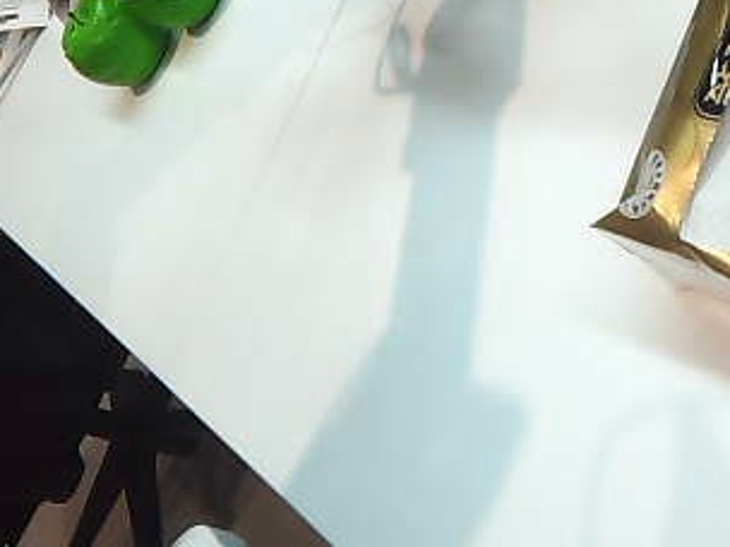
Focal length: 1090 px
**Question:** From where this photo was taken, how far away is the surface at column 728, row 411?
(a) 5.2 cm
(b) 19.4 cm
(c) 10.0 cm
(d) 37.5 cm
**Answer:** (d)

**Question:** how far away is the surface at column 407, row 49 from the camera in this shot
(a) 61.8 cm
(b) 123.6 cm
(c) 30.9 cm
(d) 247.3 cm
**Answer:** (a)

**Question:** Distance of the surface at column 255, row 416 from the lens?
(a) 120.2 cm
(b) 237.0 cm
(c) 467.6 cm
(d) 60.9 cm
**Answer:** (d)

